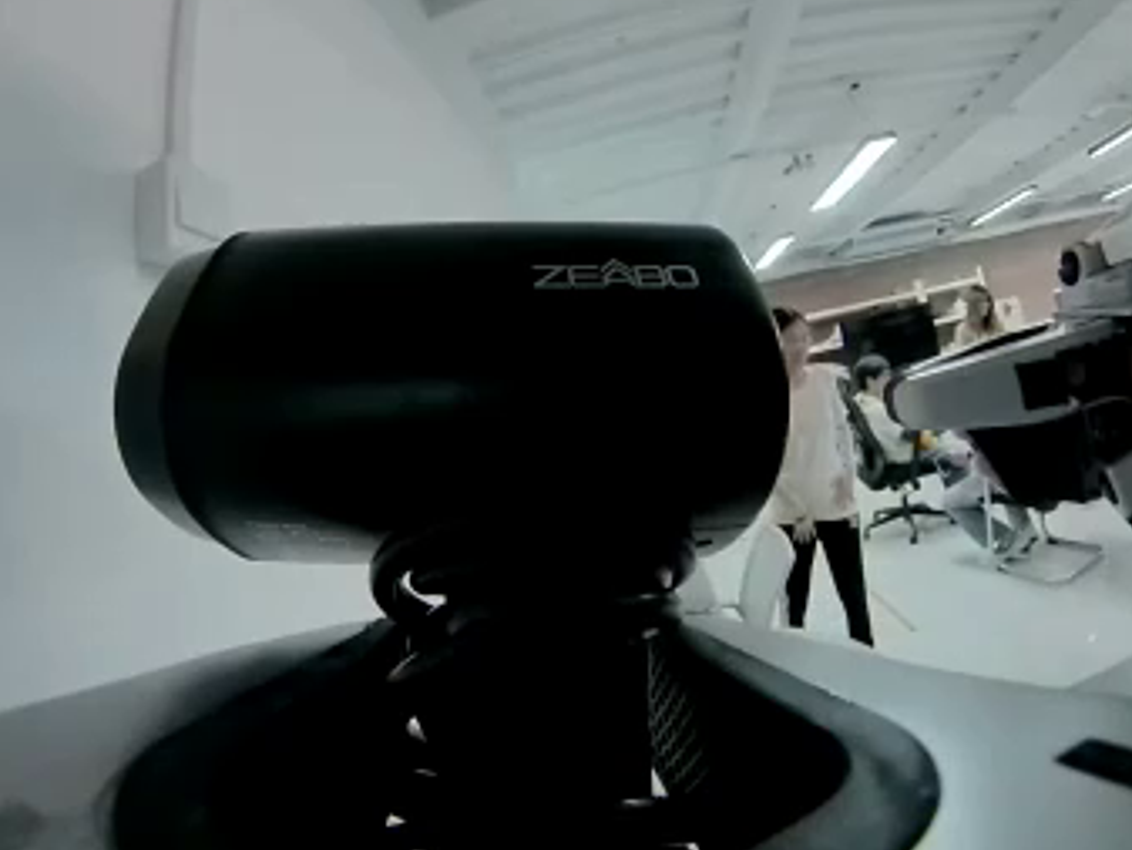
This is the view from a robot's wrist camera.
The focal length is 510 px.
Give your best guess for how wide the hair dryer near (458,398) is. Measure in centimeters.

6.3 cm

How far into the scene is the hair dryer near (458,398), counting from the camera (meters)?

0.096 m

